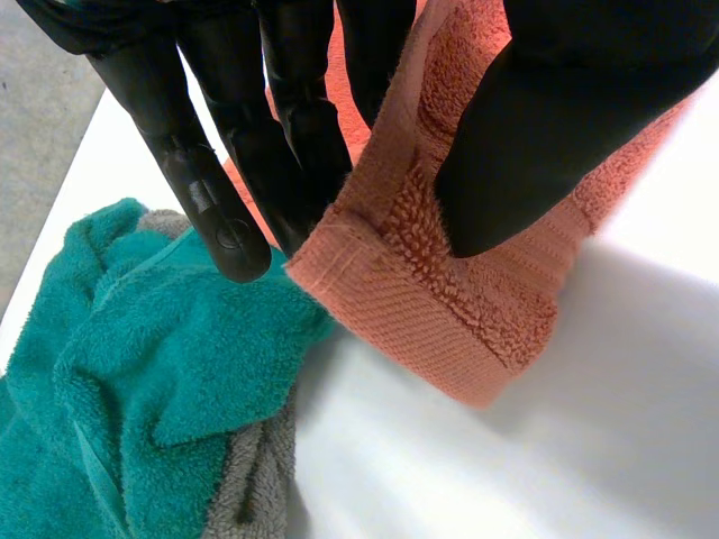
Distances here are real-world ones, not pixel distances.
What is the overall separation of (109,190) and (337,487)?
0.452 metres

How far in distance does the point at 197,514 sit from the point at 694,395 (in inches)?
8.10

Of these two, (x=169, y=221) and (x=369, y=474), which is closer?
(x=369, y=474)

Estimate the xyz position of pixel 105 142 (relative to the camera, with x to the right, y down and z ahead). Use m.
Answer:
(-0.330, -0.170, 0.565)

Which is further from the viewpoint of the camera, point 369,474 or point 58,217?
point 58,217

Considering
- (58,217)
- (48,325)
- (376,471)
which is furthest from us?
(58,217)

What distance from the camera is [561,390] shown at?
17.5cm

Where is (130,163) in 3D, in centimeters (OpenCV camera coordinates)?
(-25.4, -12.2, 48.4)

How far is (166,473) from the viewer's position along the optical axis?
19.8cm

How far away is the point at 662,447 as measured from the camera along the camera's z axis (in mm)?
157

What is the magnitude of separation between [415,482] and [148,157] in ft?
1.365

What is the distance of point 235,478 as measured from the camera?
204 mm

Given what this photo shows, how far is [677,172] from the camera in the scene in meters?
0.178

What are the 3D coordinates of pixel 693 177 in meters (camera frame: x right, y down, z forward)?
(0.134, -0.038, 0.175)

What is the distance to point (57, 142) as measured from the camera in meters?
0.616

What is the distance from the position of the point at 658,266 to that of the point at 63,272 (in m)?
0.348

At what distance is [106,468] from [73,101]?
59.6cm

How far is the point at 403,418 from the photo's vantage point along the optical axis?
0.201 m

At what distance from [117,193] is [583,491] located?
50.5 cm

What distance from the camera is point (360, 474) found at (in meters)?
0.202

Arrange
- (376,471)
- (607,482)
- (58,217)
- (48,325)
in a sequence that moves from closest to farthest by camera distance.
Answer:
(607,482)
(376,471)
(48,325)
(58,217)

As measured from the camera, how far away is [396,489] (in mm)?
193

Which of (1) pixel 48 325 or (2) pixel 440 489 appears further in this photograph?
(1) pixel 48 325
